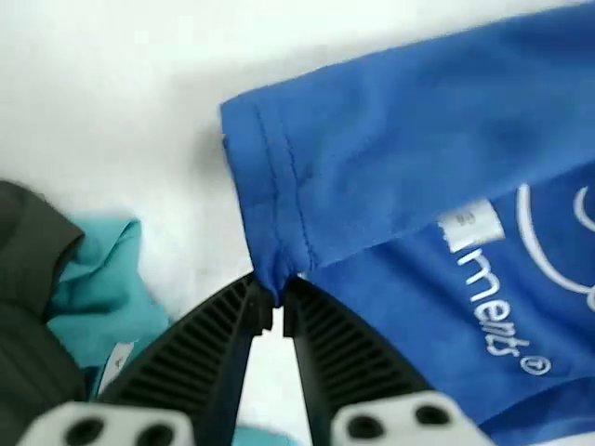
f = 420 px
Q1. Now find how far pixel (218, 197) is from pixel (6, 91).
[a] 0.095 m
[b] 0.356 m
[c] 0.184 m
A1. a

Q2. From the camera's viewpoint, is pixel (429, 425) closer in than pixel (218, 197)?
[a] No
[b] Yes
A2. b

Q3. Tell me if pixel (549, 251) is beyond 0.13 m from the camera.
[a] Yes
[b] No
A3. a

